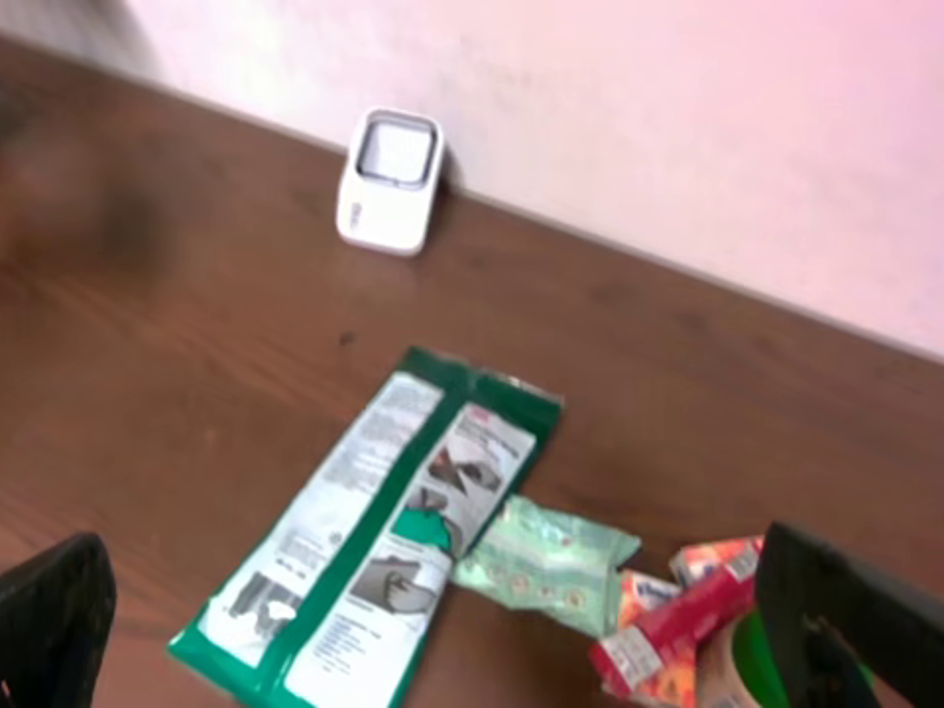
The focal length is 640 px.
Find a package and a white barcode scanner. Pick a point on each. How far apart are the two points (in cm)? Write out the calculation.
Package: pixel (303, 638), depth ≈ 37.4 cm
White barcode scanner: pixel (392, 174), depth ≈ 62.1 cm
Gap in the image plane ≈ 34.4 cm
Depth gap = 62.1 - 37.4 = 24.7 cm
Straight-line distance = √(gap in the image plane² + depth gap²) = √(34.4² + 24.7²) = 42.3 cm
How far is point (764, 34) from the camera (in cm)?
52.5
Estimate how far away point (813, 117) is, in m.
0.553
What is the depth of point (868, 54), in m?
0.508
